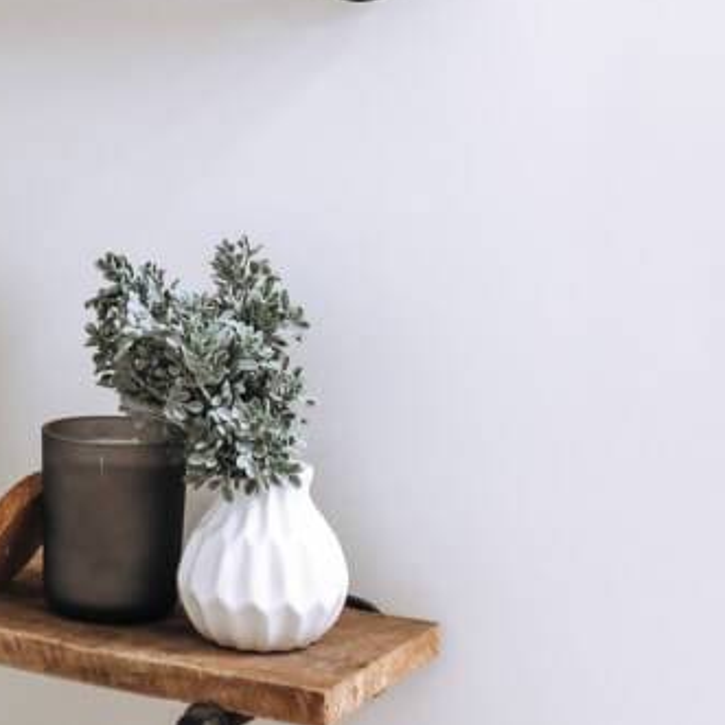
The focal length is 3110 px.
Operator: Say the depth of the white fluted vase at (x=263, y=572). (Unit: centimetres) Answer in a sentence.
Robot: The depth of the white fluted vase at (x=263, y=572) is 194.2cm.
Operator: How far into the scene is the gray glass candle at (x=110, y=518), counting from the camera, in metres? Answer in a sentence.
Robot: Relative to the camera, the gray glass candle at (x=110, y=518) sits at a depth of 2.011m.
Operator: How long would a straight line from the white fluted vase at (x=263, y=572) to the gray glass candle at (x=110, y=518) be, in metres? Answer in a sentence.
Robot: The straight-line distance between the white fluted vase at (x=263, y=572) and the gray glass candle at (x=110, y=518) is 0.117m.
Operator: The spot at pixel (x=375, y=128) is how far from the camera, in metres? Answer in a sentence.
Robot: From where the picture was taken, the spot at pixel (x=375, y=128) is about 2.069m away.
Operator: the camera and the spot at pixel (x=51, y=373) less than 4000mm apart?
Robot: yes
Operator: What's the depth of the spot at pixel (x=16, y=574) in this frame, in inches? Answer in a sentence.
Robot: From where the picture was taken, the spot at pixel (x=16, y=574) is about 83.9in away.
